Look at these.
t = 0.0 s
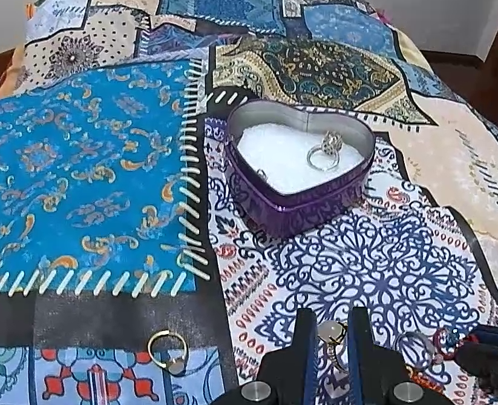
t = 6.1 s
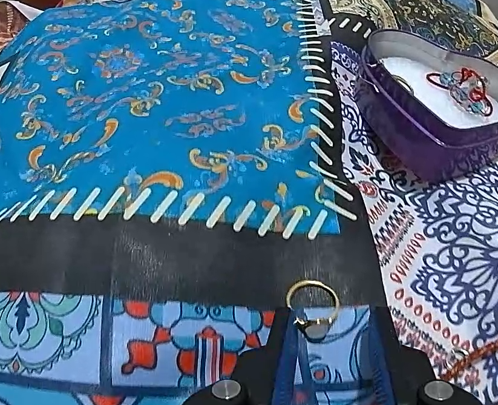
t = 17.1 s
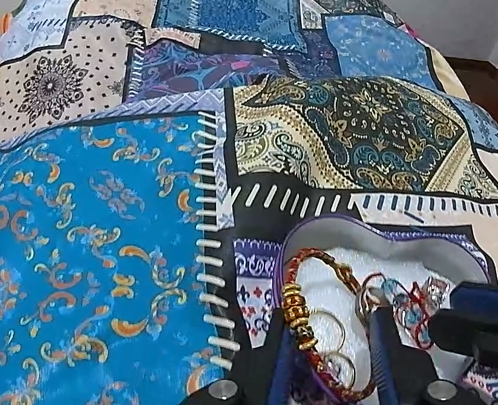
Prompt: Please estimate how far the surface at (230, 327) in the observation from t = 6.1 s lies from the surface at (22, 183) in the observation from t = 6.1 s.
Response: 0.11 metres

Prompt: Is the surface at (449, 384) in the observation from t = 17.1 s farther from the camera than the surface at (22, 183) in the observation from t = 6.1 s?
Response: No

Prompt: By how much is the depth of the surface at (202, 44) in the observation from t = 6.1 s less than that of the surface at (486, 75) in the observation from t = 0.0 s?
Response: 1.59 metres

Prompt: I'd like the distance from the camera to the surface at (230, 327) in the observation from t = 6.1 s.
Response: 0.11 metres

